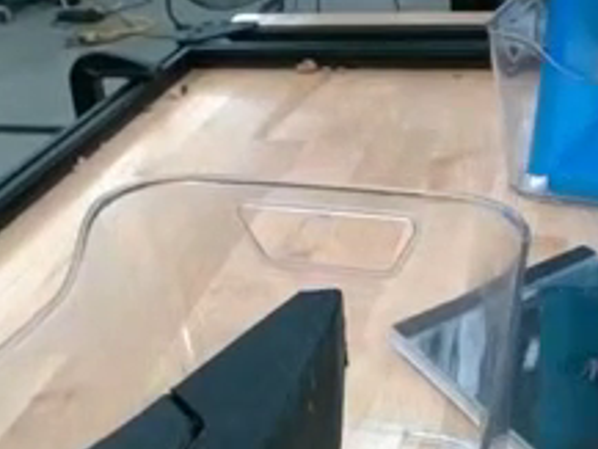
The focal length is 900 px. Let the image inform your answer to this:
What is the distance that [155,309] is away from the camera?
488 mm

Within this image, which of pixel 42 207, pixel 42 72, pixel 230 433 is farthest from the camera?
pixel 42 72

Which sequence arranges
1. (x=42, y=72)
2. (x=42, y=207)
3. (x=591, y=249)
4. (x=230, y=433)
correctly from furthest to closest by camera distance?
(x=42, y=72)
(x=42, y=207)
(x=591, y=249)
(x=230, y=433)

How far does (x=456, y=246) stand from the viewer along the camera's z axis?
0.507 metres

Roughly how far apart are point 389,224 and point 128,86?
1.086ft

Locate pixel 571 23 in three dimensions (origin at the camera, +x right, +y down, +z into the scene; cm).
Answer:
(15.9, -11.7, 49.8)

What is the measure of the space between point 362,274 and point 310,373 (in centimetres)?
41.1

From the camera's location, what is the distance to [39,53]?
11.601ft

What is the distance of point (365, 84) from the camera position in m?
0.757

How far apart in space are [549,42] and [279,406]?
47.4 centimetres

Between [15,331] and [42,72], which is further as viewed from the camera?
[42,72]

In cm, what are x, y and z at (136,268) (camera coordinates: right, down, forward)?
(-9.1, 2.4, 52.9)

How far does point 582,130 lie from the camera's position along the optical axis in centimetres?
53.0

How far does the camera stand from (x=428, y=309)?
1.496 ft

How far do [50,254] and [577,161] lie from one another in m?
0.323

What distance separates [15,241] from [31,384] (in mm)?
154

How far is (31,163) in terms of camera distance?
64.2 centimetres

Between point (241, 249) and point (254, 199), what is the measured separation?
0.154 feet

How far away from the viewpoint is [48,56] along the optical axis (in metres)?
3.488

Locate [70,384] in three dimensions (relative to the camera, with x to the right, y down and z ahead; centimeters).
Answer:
(-10.5, 7.4, 43.9)

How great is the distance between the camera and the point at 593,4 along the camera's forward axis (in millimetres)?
480
